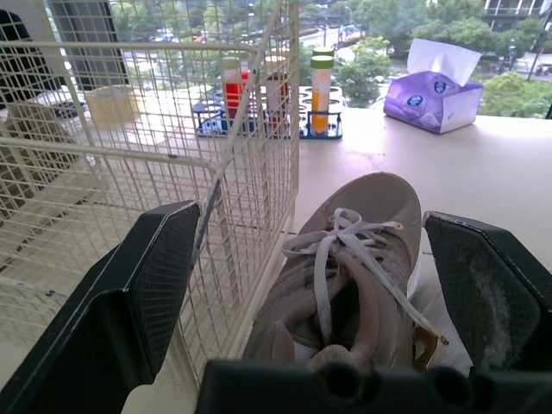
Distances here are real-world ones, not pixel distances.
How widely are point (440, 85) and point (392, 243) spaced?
49.2 cm

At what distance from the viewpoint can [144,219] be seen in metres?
0.078

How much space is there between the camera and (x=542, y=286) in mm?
59

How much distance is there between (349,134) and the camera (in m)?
0.578

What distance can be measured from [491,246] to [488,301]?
1.1cm

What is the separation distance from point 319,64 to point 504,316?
495mm

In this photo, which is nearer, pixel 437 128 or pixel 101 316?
pixel 101 316

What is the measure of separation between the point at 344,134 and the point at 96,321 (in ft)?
1.844

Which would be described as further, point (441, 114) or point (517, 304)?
point (441, 114)

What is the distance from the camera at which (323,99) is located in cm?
53.3

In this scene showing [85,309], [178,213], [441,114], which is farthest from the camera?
[441,114]

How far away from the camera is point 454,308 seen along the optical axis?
8.1cm

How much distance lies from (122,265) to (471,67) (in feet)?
2.150

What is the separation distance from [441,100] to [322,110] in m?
0.202

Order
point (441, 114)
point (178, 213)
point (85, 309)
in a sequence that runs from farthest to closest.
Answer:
point (441, 114) → point (178, 213) → point (85, 309)

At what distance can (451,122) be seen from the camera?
22.48 inches

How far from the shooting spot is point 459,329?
0.079 meters

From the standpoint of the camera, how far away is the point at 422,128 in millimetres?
594

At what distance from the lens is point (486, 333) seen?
0.226 feet

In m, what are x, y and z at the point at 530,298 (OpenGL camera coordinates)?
(0.045, -0.016, -0.059)

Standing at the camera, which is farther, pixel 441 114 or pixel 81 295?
pixel 441 114

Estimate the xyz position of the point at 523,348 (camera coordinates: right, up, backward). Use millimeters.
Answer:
(45, -26, -60)

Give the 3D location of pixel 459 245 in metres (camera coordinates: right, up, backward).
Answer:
(0.045, -0.009, -0.081)
